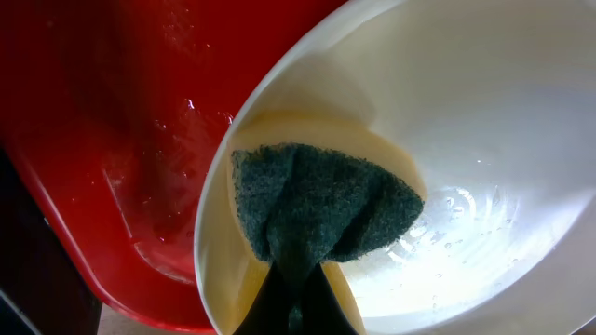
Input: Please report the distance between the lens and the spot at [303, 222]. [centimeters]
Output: roughly 7.7 cm
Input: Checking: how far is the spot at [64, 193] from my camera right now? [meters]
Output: roughly 0.093 m
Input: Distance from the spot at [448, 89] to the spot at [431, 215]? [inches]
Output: roughly 2.0 in
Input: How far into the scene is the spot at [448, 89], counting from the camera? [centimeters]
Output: roughly 9.6 cm
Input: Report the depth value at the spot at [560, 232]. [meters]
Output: roughly 0.136 m
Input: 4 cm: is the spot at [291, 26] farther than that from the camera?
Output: yep
